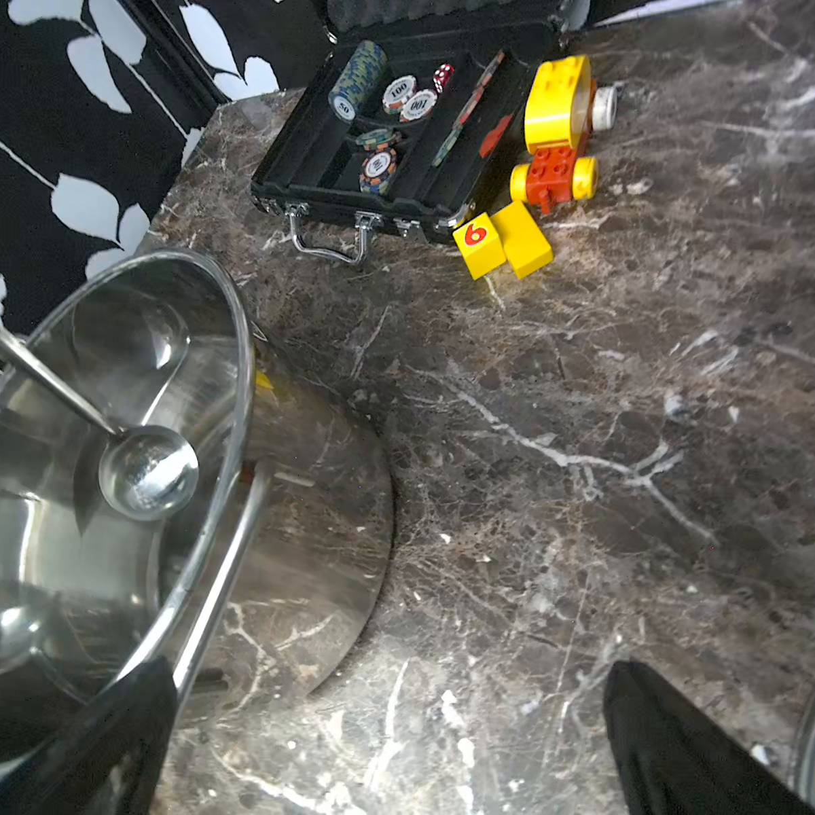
<question>The big round steel pot at pixel <52, 592>, left or right of the fingertips, and how much? Use a full sentence.</question>
<answer>In the left-right direction, the big round steel pot at pixel <52, 592> is displaced from the claw by 22.5 cm to the left.</answer>
<question>Moving forward 26 cm along where it's aimed, does the hand stay short of the big round steel pot at pixel <52, 592>?</question>
<answer>nope</answer>
